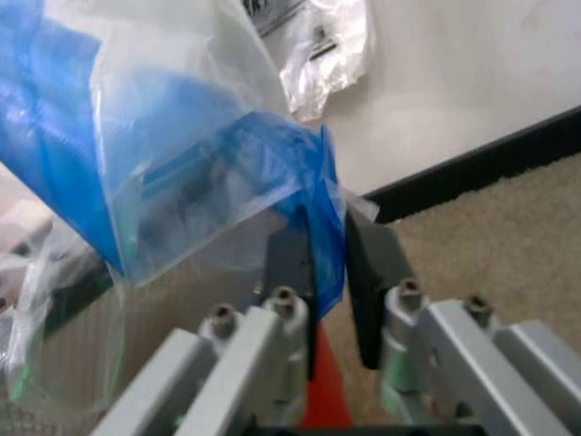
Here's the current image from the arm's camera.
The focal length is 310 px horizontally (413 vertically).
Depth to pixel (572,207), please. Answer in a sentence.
The camera's distance to pixel (572,207) comes out to 14.3 in.
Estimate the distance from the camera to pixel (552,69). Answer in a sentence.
The camera's distance to pixel (552,69) comes out to 14.9 in.
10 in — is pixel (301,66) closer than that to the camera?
Nope.
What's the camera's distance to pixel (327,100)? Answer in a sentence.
Seen from the camera, pixel (327,100) lies at a depth of 18.2 in.
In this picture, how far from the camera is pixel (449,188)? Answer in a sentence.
From the viewpoint of this photo, pixel (449,188) is 18.0 in away.
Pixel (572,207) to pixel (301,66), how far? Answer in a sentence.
The segment joining pixel (572,207) and pixel (301,66) has a length of 14.2 in.
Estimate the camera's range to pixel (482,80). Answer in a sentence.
By my estimate, pixel (482,80) is 15.8 in from the camera.
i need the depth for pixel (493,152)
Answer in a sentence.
Measured from the camera, pixel (493,152) is 16.8 in away.
